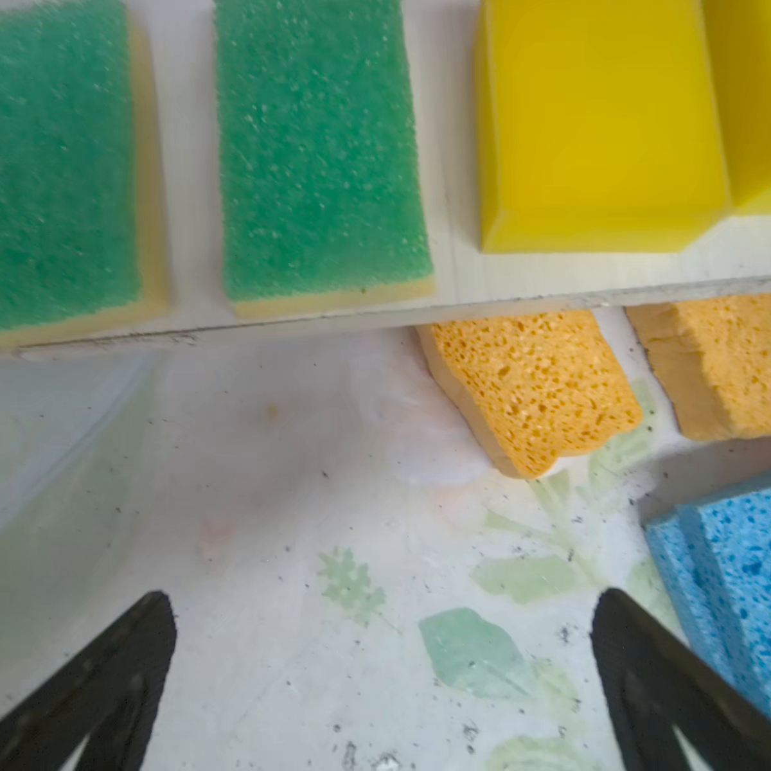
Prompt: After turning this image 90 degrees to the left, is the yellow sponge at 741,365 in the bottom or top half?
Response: top

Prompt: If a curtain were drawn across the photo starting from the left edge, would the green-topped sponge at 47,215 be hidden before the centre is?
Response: yes

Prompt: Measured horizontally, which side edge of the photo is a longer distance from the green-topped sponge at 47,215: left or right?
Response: right

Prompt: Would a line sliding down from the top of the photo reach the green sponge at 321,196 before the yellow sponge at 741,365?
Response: yes

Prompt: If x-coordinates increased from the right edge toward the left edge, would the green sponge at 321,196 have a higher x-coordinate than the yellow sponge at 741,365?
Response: yes

